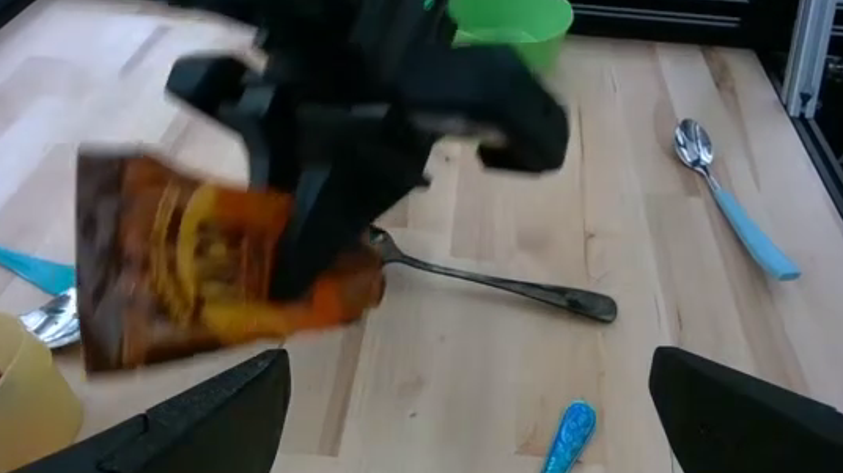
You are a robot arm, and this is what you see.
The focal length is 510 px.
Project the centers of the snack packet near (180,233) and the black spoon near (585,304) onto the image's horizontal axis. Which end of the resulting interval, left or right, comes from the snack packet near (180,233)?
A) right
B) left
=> B) left
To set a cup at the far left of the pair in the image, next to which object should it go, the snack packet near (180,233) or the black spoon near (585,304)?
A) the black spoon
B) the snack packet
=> B) the snack packet
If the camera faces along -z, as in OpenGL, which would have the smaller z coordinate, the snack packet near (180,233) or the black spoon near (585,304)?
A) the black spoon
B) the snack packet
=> A) the black spoon
